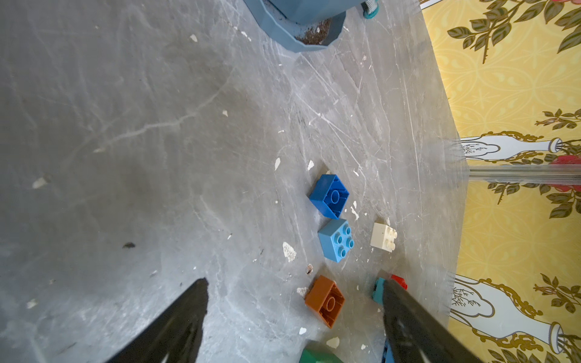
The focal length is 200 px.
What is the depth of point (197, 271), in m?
0.143
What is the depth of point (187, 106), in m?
0.138
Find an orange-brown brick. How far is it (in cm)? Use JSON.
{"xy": [326, 299], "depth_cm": 20.3}
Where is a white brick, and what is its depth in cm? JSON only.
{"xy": [383, 236], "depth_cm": 28.3}
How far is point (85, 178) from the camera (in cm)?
10.7
